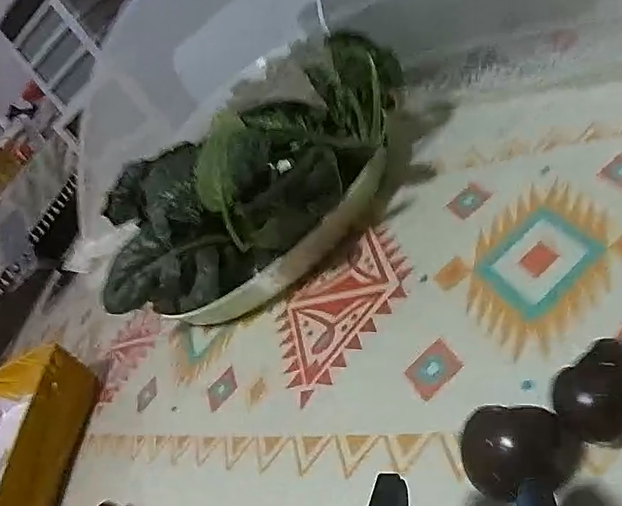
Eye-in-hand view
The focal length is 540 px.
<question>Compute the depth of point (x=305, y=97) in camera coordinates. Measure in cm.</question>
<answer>Around 27.4 cm.</answer>
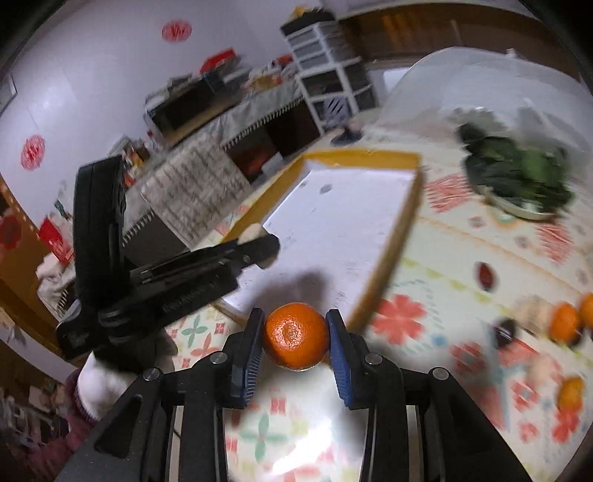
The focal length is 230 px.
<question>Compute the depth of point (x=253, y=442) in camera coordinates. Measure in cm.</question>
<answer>Around 16.6 cm.</answer>
